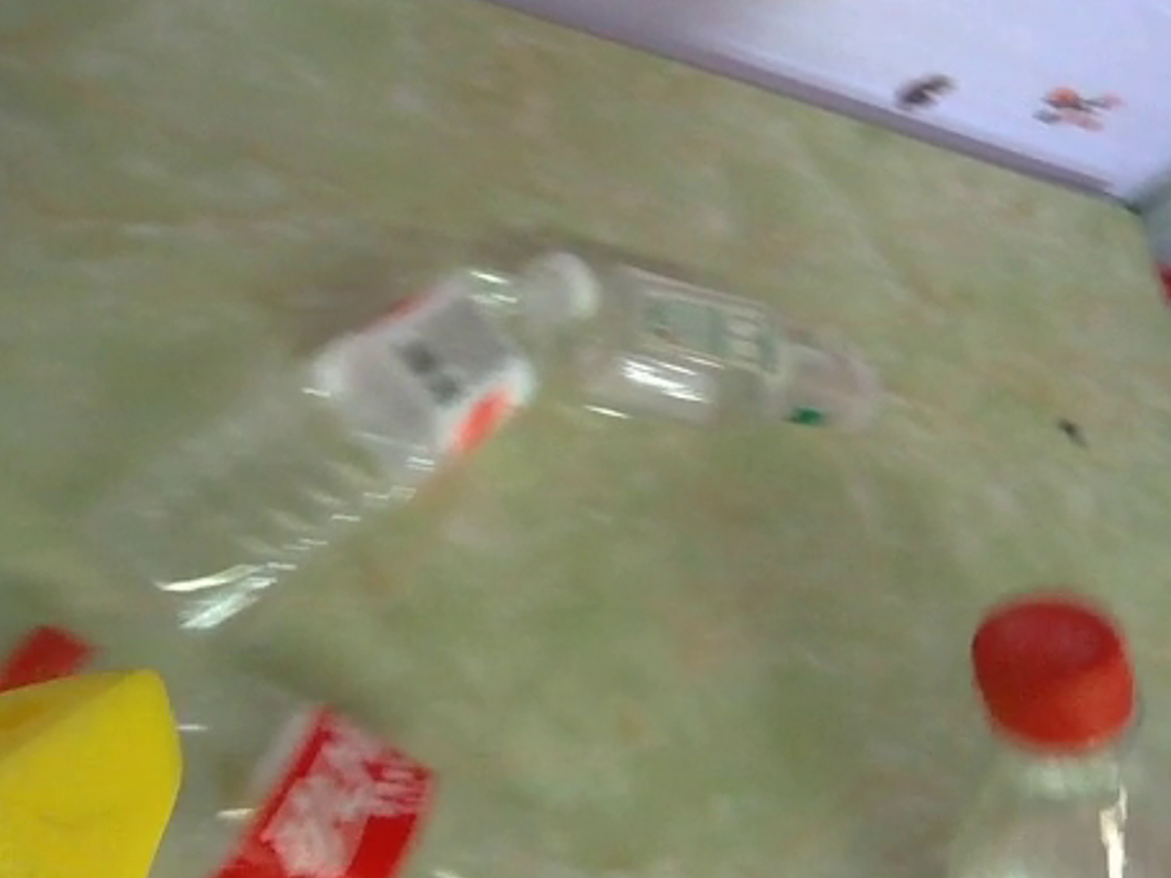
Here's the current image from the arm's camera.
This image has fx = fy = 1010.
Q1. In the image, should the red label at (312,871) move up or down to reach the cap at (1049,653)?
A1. up

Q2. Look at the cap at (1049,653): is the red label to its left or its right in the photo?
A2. left

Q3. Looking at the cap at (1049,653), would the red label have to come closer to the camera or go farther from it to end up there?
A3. closer

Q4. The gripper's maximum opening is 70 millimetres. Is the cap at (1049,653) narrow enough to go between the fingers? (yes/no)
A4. Yes.

